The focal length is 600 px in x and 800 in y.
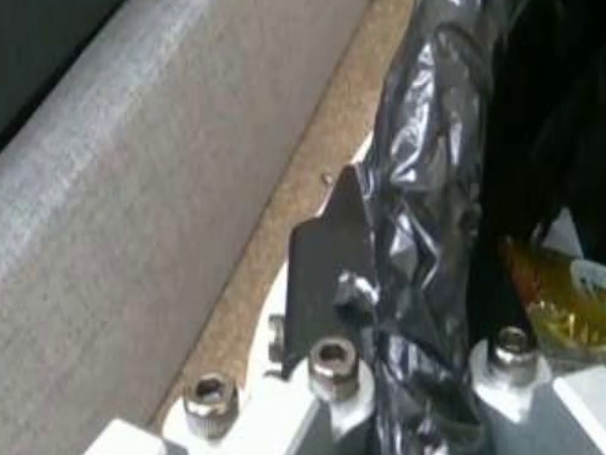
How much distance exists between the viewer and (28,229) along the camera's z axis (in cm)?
29.0

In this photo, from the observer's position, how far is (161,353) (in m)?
0.396

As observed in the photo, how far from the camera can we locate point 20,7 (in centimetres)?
28.8

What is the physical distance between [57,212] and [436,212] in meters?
0.249

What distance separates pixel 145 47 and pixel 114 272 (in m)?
0.097

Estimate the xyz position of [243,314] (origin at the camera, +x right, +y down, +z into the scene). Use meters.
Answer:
(-0.042, 0.046, 0.423)

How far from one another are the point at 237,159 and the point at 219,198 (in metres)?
0.025

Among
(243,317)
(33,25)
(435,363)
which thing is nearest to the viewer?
(435,363)

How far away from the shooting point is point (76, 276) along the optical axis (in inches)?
12.60

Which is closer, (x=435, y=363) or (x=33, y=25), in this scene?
(x=435, y=363)

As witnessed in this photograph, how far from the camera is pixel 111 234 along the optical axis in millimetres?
332

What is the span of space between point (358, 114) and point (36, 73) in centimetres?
25.9

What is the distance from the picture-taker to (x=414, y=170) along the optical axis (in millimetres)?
100

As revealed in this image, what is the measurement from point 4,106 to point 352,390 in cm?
26.2

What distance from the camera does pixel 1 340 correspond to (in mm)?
293

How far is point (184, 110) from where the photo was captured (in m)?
0.359

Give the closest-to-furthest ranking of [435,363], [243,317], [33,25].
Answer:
1. [435,363]
2. [33,25]
3. [243,317]

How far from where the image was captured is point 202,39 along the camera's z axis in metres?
0.359

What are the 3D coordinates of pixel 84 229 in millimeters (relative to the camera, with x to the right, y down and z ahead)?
(-116, 1, 317)

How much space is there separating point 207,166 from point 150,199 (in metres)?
0.048

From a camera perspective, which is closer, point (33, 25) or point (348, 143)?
point (33, 25)

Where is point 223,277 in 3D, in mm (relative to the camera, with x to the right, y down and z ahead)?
(-58, 27, 432)

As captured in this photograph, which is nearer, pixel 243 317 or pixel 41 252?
pixel 41 252
